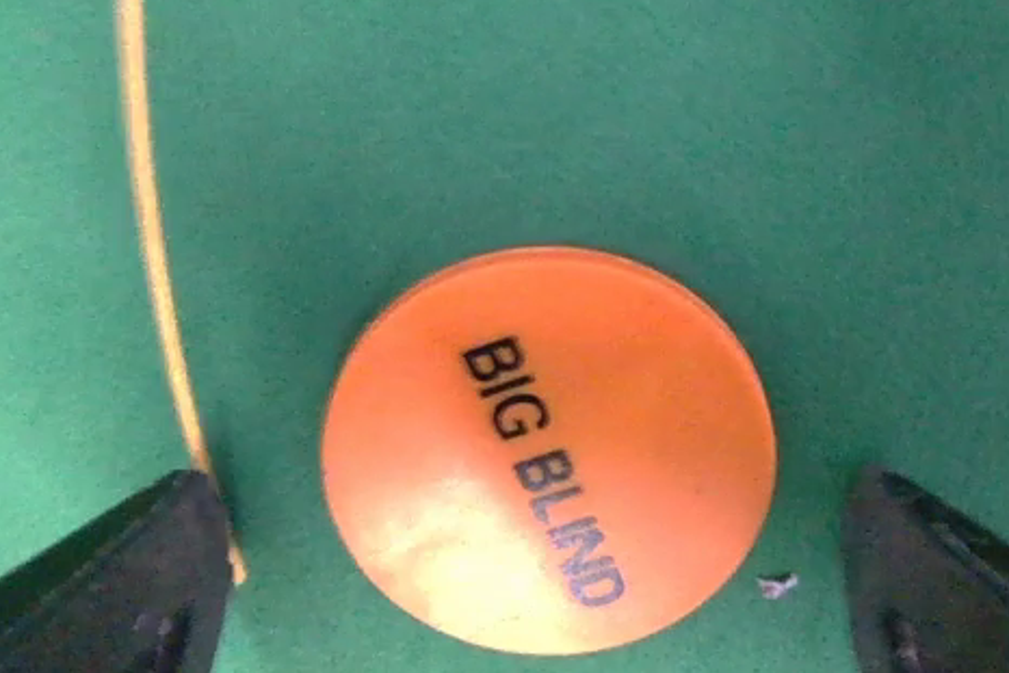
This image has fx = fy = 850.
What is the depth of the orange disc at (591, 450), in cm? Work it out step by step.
Real size ≈ 4.9 cm
Endpoints: (323, 450), (774, 450)
Size in the image = 774 - 323 = 451 px
Distance from the camera = focal length * real size / size in the image = 850 * 4.9 / 451 = 9.2 cm
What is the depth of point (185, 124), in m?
0.085
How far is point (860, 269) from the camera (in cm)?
8.8
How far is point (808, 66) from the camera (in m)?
0.082
